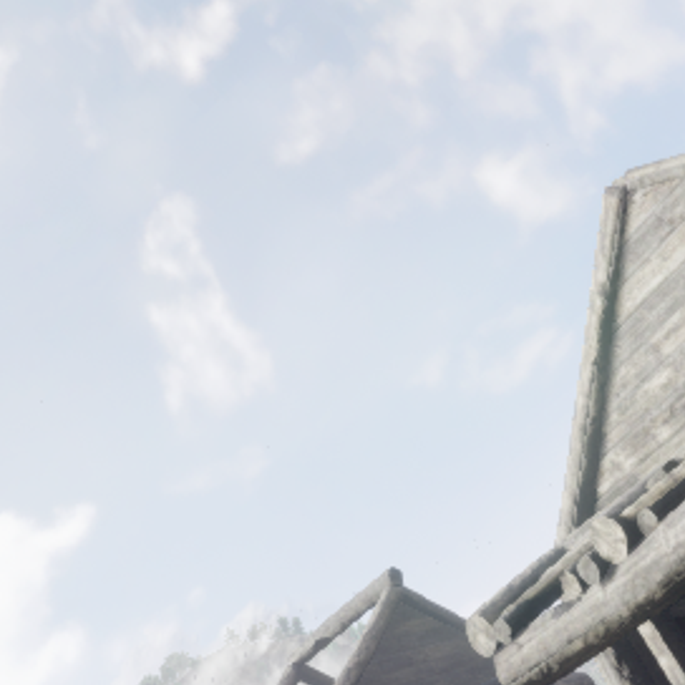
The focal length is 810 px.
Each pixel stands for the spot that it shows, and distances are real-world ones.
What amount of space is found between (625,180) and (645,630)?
18.8 ft

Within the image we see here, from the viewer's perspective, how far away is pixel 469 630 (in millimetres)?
10804

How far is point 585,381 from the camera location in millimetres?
12192

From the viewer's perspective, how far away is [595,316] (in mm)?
11985

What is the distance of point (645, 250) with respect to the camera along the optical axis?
1149cm

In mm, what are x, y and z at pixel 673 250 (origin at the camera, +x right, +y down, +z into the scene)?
(4128, -1344, 11223)

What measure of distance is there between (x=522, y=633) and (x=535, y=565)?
5.30ft

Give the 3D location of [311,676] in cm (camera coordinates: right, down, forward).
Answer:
(-119, 862, 2365)

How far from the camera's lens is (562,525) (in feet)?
41.6

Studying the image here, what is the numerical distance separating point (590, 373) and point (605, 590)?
3.51 metres

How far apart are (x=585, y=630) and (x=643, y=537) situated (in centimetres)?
120

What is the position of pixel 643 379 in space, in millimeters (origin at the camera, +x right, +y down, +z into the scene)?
(3816, 305, 11741)

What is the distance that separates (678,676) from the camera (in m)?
11.3

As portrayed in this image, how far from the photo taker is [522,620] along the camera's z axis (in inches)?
419

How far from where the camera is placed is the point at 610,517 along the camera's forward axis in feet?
30.9

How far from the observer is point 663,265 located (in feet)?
37.2

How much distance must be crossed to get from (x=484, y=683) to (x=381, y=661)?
212 cm
